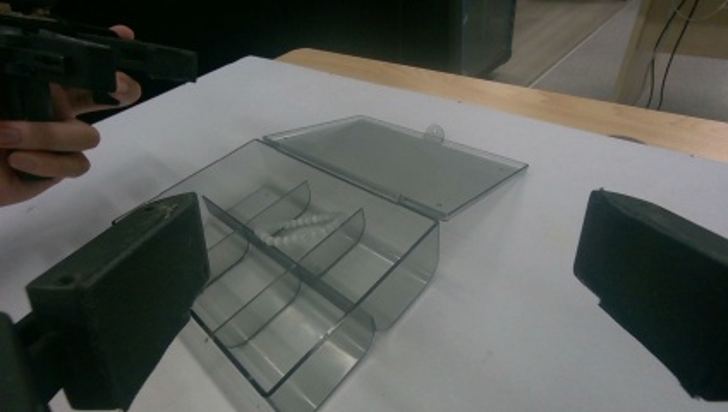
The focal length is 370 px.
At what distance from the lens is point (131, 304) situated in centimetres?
6.1

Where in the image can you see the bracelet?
(296, 230)

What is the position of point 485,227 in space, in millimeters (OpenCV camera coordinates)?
(84, 15, 258)

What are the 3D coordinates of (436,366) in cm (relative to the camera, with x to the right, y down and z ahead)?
(3.8, 8.2, 19.1)

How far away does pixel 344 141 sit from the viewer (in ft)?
1.189

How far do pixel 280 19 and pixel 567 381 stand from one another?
110.8cm

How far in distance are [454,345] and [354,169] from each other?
17.5 cm

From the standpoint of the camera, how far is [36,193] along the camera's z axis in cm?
28.0

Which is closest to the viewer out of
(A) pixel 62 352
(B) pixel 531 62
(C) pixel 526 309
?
(A) pixel 62 352

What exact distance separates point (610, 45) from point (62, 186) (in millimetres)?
2511

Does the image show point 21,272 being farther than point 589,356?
Yes

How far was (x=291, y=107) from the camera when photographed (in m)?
0.451

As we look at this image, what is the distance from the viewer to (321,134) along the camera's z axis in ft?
1.252

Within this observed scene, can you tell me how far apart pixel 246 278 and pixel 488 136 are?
24.3 cm

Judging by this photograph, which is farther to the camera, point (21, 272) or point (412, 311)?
point (21, 272)

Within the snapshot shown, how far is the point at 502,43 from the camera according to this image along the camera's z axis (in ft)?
6.104

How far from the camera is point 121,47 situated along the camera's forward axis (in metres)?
0.271

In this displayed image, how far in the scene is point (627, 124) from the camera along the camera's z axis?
14.18 inches
